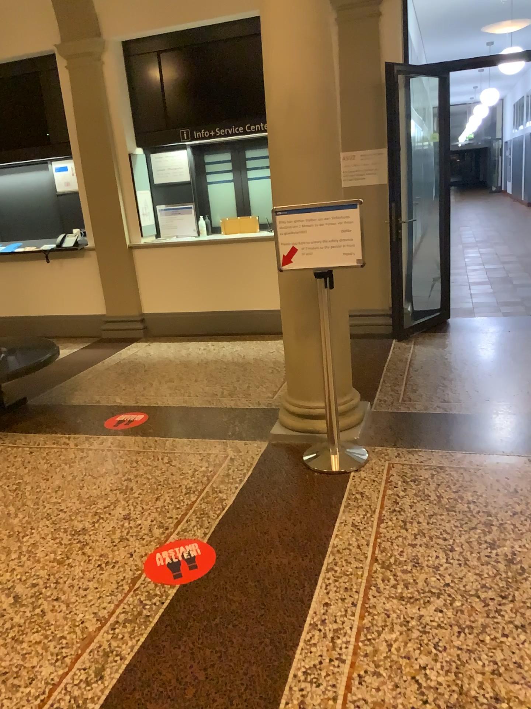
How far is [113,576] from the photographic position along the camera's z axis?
7.80ft

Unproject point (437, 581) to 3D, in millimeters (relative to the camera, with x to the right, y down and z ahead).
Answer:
(638, 867, 2172)

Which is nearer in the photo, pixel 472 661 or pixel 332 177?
pixel 472 661

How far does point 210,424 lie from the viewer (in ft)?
12.6

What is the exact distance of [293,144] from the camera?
3074 millimetres

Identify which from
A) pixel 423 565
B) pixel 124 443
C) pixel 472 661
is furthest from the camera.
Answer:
pixel 124 443

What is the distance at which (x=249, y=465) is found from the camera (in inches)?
127

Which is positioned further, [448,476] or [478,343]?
[478,343]

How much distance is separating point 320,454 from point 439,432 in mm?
747

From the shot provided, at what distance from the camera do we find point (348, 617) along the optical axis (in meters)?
2.04

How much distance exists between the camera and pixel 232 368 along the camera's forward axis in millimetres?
4883

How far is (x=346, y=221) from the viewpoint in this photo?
281 cm

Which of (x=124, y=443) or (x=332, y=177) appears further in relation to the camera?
(x=124, y=443)

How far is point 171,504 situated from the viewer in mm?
2891

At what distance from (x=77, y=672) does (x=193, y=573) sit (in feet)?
1.83

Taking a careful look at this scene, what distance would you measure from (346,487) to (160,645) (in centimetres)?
122

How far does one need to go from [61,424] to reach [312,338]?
1947mm

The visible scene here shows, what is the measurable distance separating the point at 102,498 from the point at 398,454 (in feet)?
5.16

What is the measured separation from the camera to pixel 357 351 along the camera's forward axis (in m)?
4.95

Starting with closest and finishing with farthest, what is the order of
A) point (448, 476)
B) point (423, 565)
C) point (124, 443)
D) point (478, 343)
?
point (423, 565) < point (448, 476) < point (124, 443) < point (478, 343)

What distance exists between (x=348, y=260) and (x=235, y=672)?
1.83 m

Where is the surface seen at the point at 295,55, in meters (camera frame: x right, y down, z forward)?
(0.16, -1.47, 2.97)

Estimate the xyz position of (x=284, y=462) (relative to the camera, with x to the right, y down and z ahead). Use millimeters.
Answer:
(112, 632, 3213)
